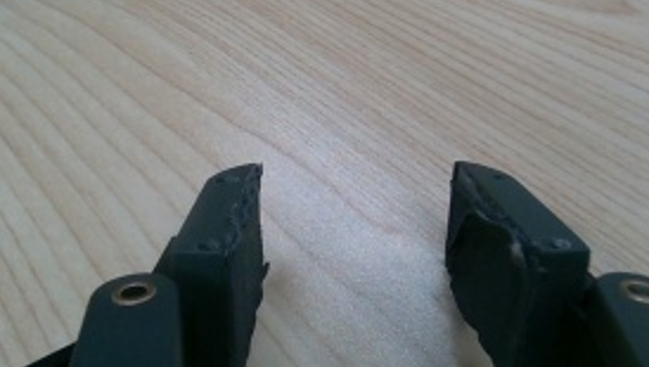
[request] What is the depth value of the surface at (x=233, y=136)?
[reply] About 6.6 in
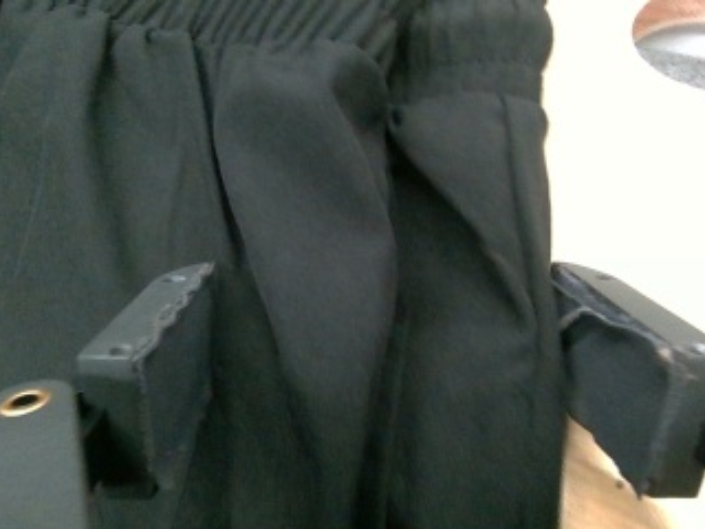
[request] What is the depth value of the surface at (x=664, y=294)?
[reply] About 4.2 in
